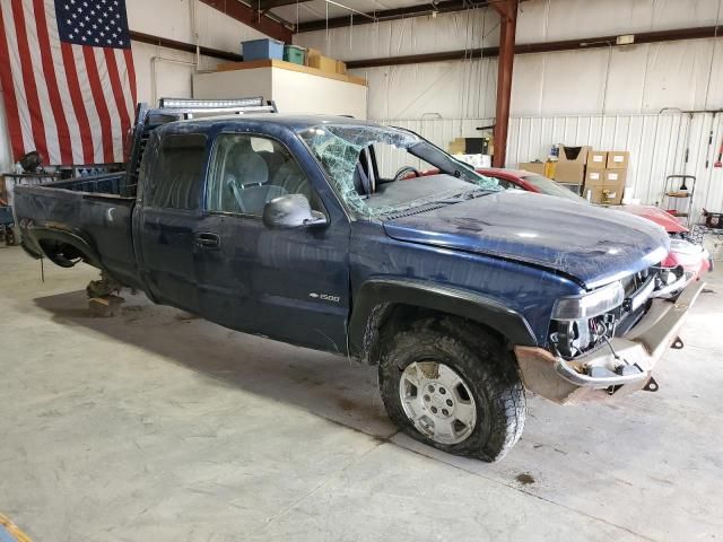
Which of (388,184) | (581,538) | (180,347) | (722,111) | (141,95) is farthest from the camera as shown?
(141,95)

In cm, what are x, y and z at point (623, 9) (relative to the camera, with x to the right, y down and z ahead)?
(497, -497, 1031)

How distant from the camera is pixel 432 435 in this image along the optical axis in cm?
281

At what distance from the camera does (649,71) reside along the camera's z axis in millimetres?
10359

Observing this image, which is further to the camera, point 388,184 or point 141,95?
point 141,95

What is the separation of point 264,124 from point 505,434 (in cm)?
213

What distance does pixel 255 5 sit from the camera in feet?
44.5

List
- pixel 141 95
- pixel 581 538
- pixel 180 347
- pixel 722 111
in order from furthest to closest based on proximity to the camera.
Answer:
pixel 141 95
pixel 722 111
pixel 180 347
pixel 581 538

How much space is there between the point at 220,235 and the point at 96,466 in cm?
138

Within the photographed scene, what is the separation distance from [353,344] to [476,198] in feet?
3.94

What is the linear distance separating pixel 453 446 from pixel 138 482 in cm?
153

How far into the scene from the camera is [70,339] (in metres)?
4.46

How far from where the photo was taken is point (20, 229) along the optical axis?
509cm

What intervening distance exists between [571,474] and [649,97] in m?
10.0

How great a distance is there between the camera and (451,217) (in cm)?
277

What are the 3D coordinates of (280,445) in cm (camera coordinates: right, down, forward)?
(-43, 93, 289)

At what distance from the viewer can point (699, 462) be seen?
9.09 feet

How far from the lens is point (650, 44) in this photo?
10.3m

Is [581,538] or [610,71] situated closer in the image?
[581,538]

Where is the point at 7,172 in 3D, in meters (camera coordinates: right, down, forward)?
(-6.61, -1.85, 10.13)

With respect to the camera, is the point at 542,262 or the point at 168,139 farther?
the point at 168,139

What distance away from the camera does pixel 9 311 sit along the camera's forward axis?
5.21 m

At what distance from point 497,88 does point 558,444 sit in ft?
32.9
